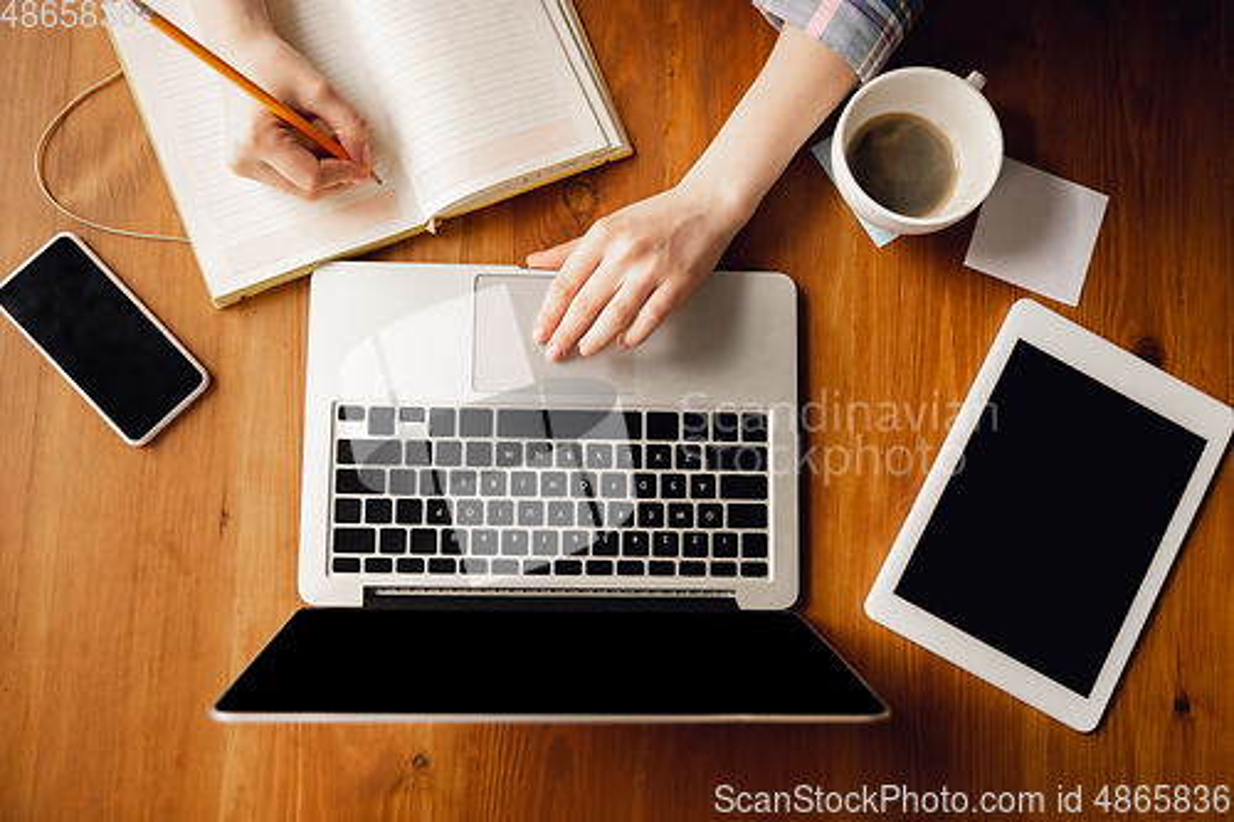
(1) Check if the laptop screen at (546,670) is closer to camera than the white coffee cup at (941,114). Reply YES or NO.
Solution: YES
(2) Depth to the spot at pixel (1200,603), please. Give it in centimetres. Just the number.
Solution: 57.1
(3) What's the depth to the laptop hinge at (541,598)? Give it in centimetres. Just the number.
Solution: 54.6
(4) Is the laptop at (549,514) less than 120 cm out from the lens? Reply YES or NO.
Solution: YES
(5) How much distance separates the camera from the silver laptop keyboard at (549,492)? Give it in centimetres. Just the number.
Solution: 54.2
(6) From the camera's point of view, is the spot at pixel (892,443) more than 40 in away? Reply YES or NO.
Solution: NO
